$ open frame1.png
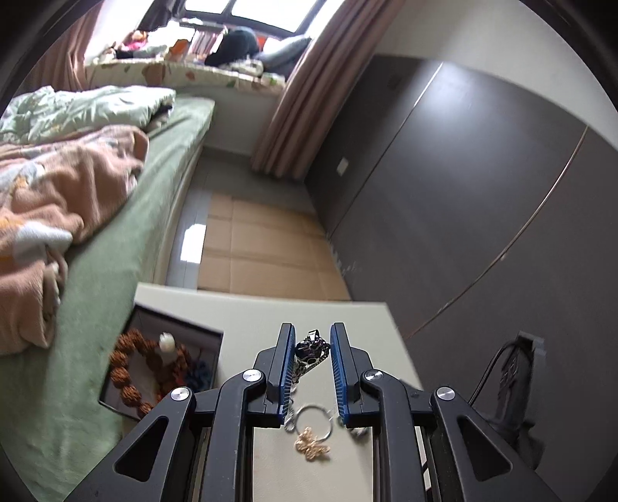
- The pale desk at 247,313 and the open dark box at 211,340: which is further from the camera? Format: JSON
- {"answer": "pale desk"}
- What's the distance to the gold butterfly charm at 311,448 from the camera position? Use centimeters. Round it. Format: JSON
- {"answer_cm": 22}
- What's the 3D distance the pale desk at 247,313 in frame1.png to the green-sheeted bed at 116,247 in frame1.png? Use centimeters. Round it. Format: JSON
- {"answer_cm": 24}
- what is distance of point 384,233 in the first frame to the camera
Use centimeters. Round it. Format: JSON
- {"answer_cm": 97}
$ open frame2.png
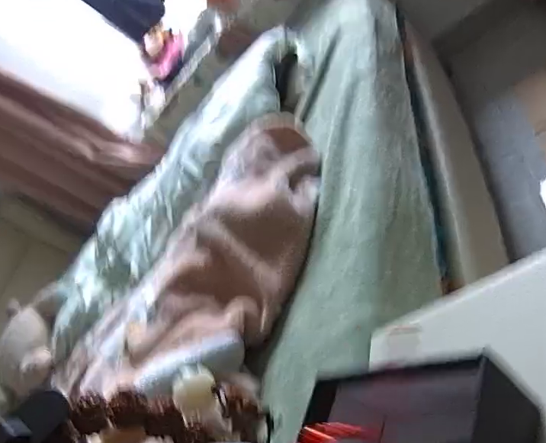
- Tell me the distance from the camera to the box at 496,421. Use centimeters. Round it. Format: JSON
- {"answer_cm": 14}
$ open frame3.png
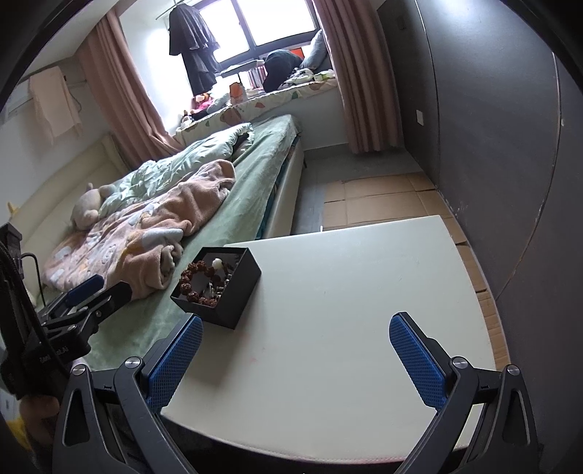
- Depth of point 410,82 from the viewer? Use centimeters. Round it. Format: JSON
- {"answer_cm": 92}
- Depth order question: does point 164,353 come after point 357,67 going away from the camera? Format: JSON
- {"answer": false}
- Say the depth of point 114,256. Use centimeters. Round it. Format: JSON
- {"answer_cm": 45}
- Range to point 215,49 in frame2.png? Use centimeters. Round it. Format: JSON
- {"answer_cm": 170}
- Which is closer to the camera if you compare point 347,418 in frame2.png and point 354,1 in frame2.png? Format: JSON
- {"answer": "point 347,418 in frame2.png"}
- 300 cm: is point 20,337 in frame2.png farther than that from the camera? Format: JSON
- {"answer": false}
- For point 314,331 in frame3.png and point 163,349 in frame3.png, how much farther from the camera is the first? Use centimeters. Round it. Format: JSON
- {"answer_cm": 20}
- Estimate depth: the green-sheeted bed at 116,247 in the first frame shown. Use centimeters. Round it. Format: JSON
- {"answer_cm": 28}
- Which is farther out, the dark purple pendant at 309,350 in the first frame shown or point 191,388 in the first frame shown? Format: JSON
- {"answer": "point 191,388 in the first frame shown"}
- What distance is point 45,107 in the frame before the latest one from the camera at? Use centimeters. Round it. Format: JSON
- {"answer_cm": 188}
